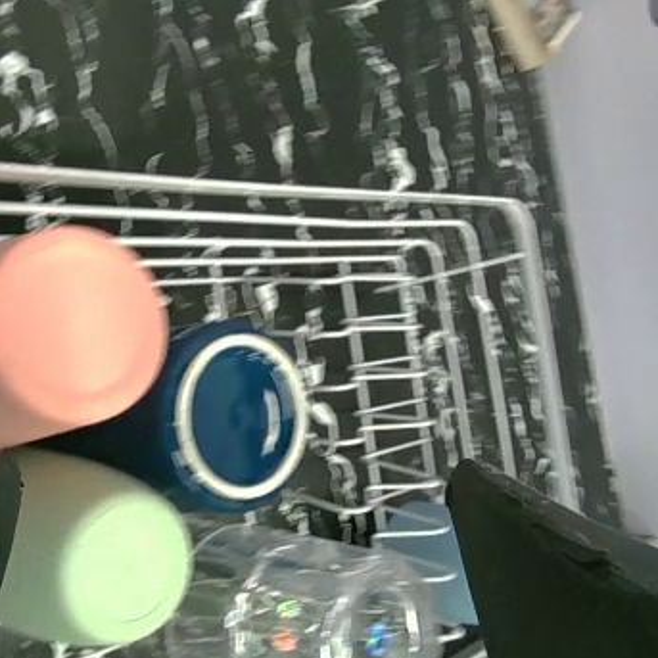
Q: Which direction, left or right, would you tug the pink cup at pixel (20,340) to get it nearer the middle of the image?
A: right
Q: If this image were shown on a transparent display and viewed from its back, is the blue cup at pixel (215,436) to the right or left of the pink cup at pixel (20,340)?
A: left
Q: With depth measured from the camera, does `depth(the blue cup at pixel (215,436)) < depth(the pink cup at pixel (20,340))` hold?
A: no
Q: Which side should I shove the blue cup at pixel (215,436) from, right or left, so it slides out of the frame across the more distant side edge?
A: left
